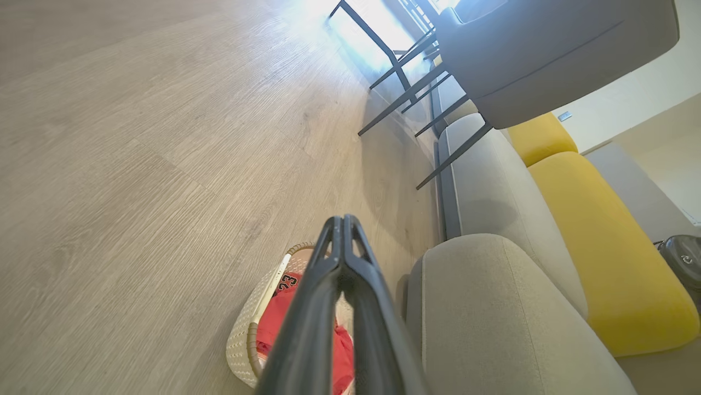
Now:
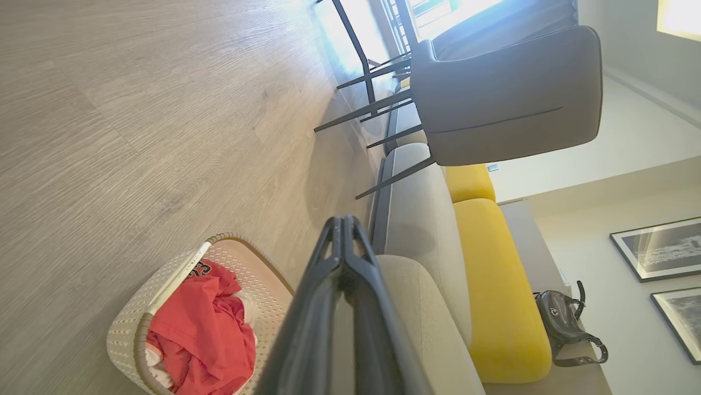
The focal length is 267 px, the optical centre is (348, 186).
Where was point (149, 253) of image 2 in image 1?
[244, 276]
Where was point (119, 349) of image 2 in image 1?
[237, 360]
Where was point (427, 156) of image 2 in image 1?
[481, 124]
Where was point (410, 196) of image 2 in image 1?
[474, 170]
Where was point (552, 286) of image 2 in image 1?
[676, 230]
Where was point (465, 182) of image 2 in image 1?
[536, 140]
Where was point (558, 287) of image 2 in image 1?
[686, 230]
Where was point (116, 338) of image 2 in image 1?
[233, 351]
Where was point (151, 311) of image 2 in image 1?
[255, 321]
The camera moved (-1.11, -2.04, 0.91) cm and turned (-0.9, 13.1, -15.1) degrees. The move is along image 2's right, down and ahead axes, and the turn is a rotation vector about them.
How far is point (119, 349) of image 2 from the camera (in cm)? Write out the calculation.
Same point in image 1: (237, 360)
Lens distortion: too large to triangulate
Estimated depth ≈ 31.2 cm
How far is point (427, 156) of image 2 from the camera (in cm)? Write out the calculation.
Same point in image 1: (481, 124)
Lens distortion: small
With the camera's turn undone = (481, 124) rotated by (0.9, -13.1, 15.1) degrees = (423, 151)
Parallax in y = 151 − 156 = -5 px, too small to triangulate
Estimated depth ≈ 165.6 cm
